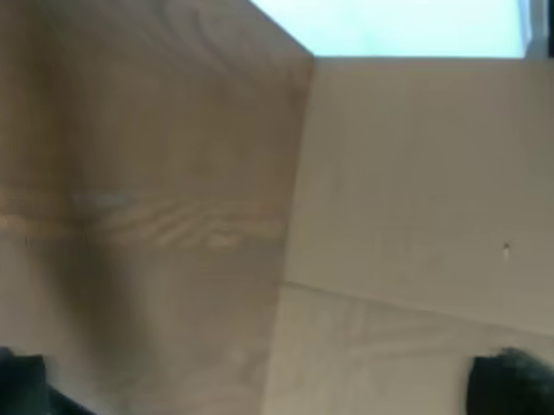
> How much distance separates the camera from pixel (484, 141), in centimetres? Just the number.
91.8
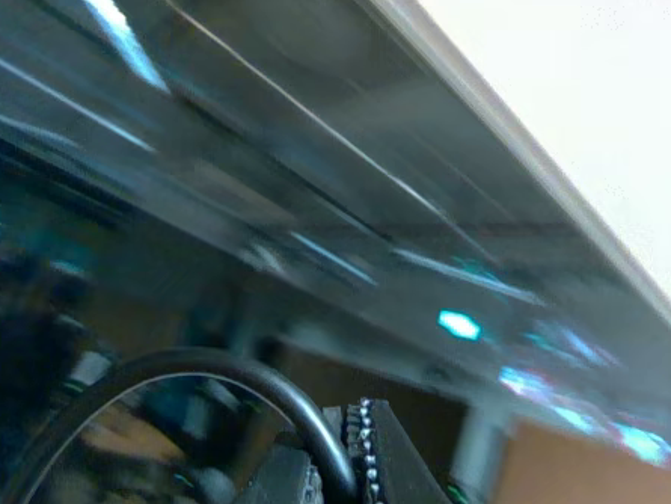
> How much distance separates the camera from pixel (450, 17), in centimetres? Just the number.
84.6
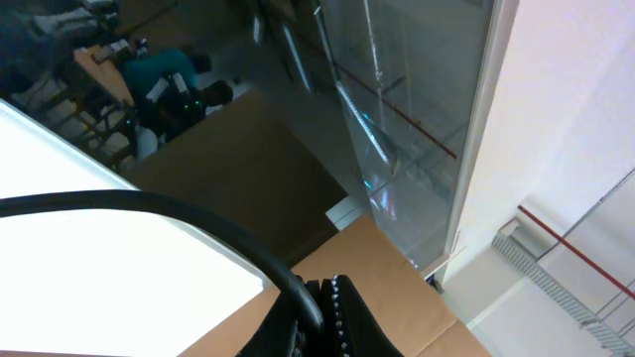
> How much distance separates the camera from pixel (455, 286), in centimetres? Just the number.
303.6
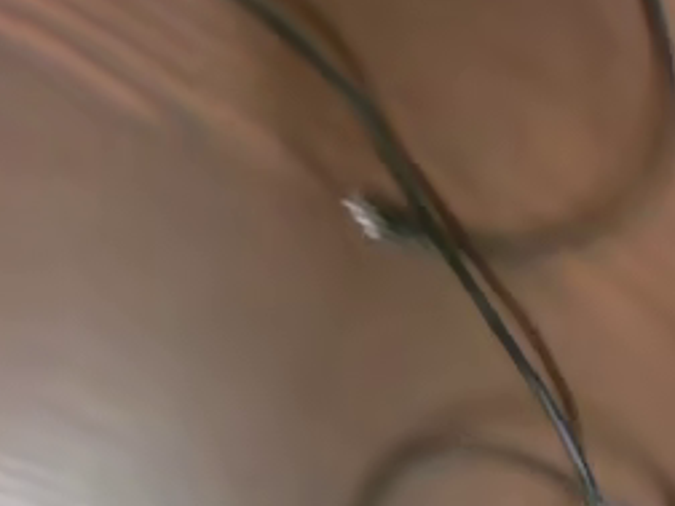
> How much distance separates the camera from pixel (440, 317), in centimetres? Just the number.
34.3
